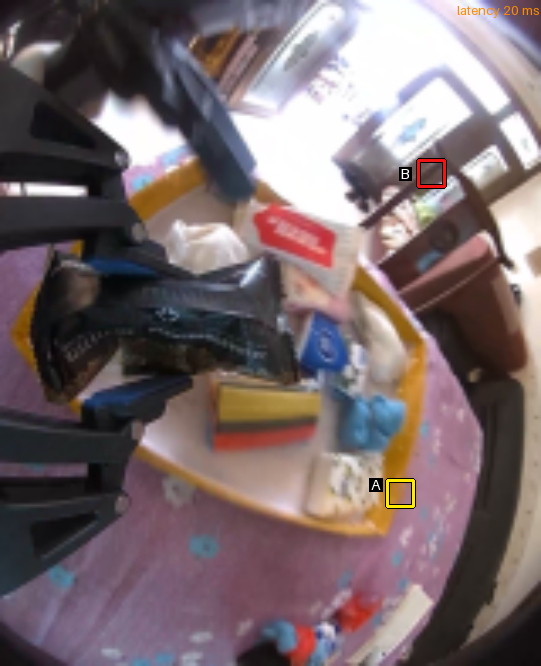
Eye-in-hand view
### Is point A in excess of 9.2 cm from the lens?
yes

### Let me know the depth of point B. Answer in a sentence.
Seen from the camera, point B lies at a depth of 48 cm.

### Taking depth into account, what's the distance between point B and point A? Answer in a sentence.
Point B and point A sit about 75 cm from each other.

